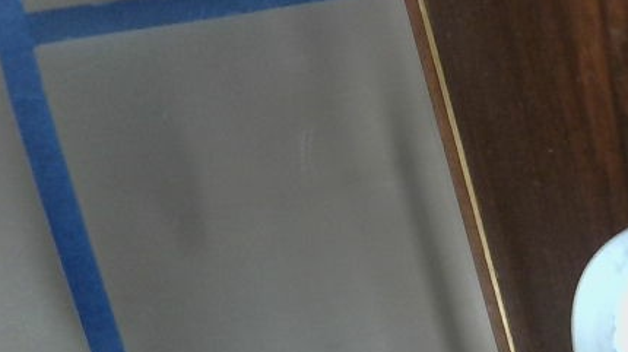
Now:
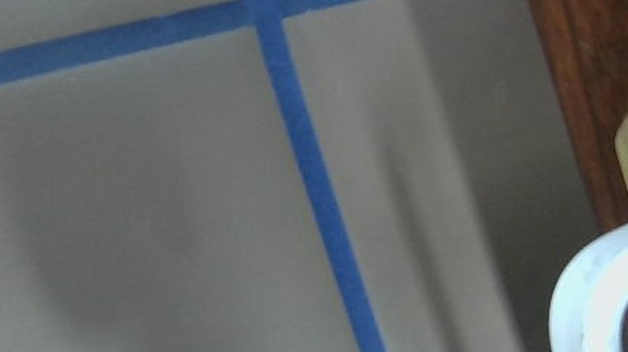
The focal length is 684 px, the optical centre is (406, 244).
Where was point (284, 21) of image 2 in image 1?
[36, 49]
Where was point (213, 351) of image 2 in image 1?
out of view
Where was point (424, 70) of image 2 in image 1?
[213, 113]
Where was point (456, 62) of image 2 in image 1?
[253, 105]
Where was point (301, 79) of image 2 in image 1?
[56, 116]
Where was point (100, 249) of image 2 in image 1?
out of view
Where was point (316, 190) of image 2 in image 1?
[70, 244]
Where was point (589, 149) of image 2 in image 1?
moved
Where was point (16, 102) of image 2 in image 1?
out of view
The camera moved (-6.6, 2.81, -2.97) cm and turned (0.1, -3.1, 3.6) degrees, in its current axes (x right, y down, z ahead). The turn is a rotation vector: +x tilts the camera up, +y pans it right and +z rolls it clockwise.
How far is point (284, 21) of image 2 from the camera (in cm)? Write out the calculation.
In image 1: (36, 49)
Lens distortion: small
With the camera's turn undone = (36, 49) rotated by (-0.1, 3.1, -3.6) degrees = (72, 77)
Shift in x = 72 − 284 = -212 px
Pixels from centre = 72 − 406 = -334 px
Depth = (focal length × move right − pixels from centre × move ahead) ÷ shift = (684 × (-6.6) − (-334) × (-2.97)) ÷ (-212) = (-4514.4 − 991.98) ÷ (-212) = -5506.38 ÷ (-212) = 26.0 cm
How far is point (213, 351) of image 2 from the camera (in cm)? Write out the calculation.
In image 1: out of view, so can't triangulate
Depth by eye ≈ 26.1 cm
